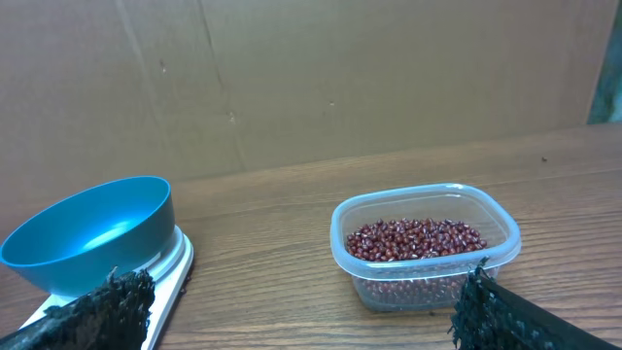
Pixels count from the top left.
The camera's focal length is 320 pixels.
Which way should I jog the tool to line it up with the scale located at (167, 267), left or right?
Left
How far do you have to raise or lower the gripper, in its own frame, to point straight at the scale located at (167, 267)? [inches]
Down 6.7 in
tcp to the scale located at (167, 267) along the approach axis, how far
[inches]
8.0 in
